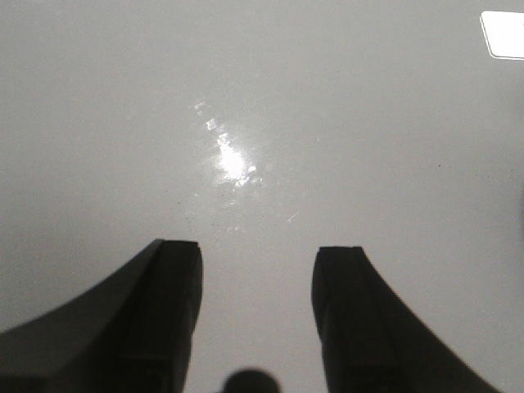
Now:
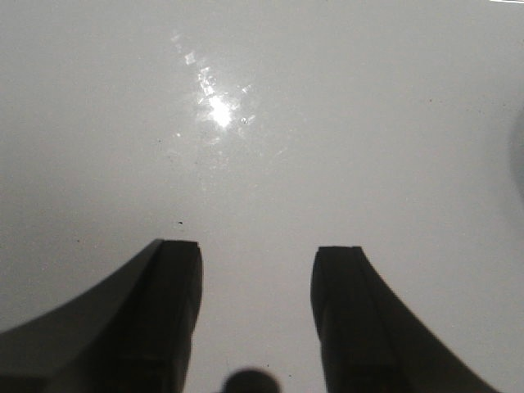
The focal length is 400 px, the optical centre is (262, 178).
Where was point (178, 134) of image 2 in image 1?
[196, 194]
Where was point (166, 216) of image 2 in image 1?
hidden
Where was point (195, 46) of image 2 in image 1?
[215, 113]
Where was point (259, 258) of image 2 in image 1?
[272, 320]
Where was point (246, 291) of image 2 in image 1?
[259, 355]
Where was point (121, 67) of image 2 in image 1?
[146, 132]
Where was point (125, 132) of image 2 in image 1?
[147, 192]
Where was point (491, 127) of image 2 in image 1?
[499, 193]
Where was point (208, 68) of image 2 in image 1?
[226, 134]
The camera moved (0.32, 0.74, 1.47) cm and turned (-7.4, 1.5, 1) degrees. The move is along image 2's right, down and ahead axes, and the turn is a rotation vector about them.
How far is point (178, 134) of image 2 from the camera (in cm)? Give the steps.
Match in image 1: (196, 194)
Lens distortion: small
With the camera's turn undone = (196, 194) rotated by (7.4, -1.5, -1) degrees = (185, 143)
Shift in y = 143 - 134 = 9 px, too small to triangulate
Estimated depth ~ 33.0 cm
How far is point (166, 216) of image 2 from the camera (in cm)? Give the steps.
Match in image 1: hidden, so can't triangulate
Estimated depth ~ 30.5 cm
